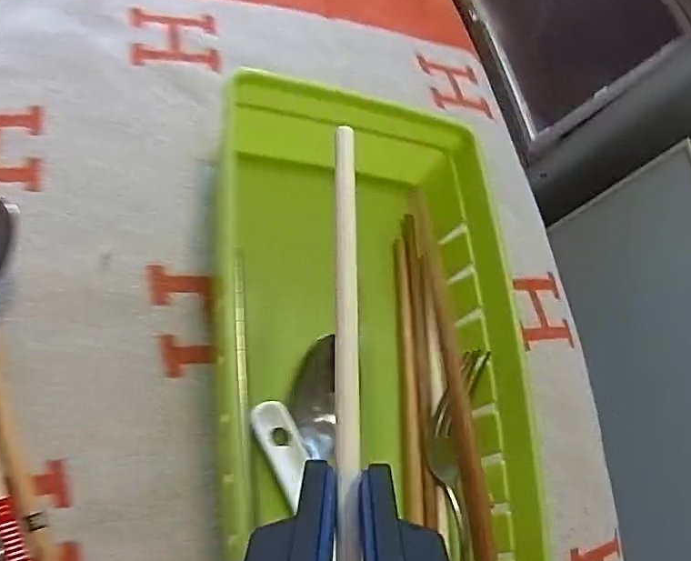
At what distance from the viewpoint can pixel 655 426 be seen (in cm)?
55.8

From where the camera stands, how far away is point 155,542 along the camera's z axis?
0.555 feet

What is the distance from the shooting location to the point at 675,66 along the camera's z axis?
0.536 metres

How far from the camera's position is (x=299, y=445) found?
0.197 metres

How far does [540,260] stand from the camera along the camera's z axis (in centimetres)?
30.6

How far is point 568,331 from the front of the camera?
11.63 inches

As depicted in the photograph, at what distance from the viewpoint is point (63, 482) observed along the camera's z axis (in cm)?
16.4

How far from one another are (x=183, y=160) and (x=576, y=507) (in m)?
0.253

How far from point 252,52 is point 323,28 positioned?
0.179 ft

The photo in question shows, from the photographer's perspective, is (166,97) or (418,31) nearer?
(166,97)

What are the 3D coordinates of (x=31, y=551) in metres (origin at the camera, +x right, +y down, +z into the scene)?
(-0.104, 0.086, 0.146)

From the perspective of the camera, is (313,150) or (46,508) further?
(313,150)

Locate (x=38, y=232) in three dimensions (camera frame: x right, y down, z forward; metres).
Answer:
(-0.118, -0.020, 0.192)

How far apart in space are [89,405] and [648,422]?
601 millimetres

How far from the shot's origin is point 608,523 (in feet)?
0.847

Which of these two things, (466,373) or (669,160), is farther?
(669,160)
